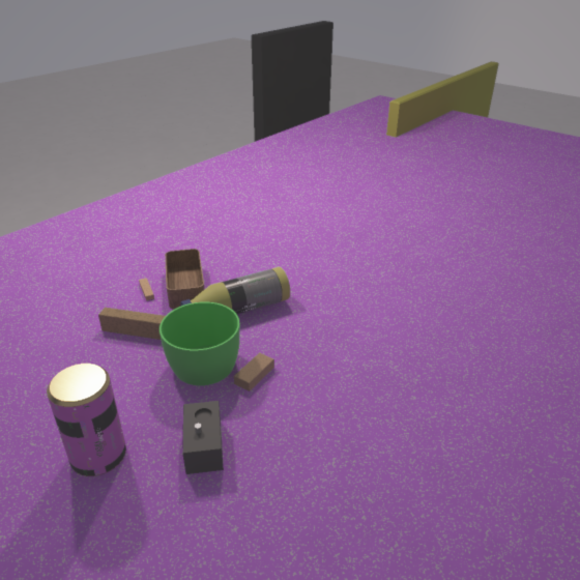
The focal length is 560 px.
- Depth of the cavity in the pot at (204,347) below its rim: 7.1 cm
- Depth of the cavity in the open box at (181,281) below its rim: 3.7 cm
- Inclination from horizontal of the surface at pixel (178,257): 90 degrees
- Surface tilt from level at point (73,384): 0 degrees
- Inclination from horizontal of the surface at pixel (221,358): 86 degrees
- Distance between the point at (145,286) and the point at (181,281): 6.5 cm
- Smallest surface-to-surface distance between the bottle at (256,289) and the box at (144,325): 1.1 cm
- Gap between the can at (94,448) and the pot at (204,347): 10.8 cm
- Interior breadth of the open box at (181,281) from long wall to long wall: 5.8 cm
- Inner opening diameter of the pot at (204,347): 10.5 cm
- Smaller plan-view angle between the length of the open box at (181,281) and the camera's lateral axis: 78 degrees
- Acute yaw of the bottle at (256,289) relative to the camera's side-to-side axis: 27 degrees
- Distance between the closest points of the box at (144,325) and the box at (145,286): 7.1 cm
